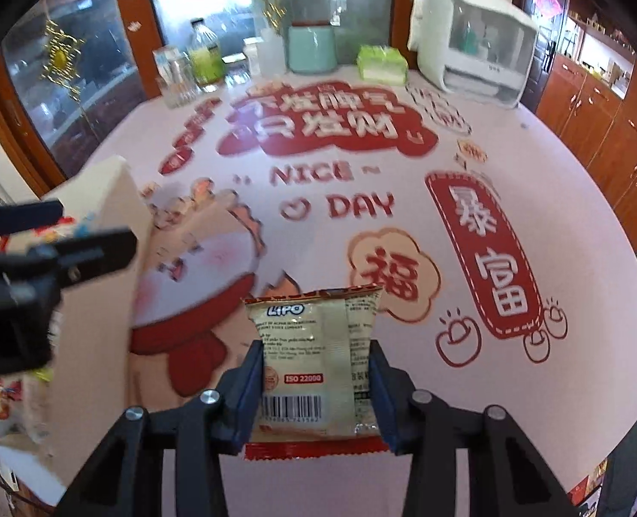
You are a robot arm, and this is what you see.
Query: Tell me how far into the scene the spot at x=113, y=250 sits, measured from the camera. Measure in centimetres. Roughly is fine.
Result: 8 cm
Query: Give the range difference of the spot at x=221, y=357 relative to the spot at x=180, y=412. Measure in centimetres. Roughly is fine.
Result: 11 cm
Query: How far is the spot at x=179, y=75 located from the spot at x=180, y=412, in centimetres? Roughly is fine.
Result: 67 cm
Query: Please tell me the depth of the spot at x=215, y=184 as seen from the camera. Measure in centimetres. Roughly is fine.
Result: 28 cm
